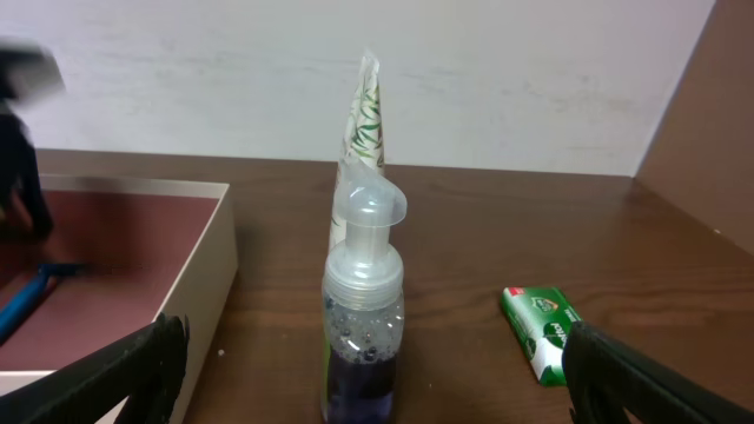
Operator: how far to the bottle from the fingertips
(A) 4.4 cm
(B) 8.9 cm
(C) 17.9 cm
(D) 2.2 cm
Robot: (B)
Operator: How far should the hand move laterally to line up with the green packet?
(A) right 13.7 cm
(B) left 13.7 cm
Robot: (A)
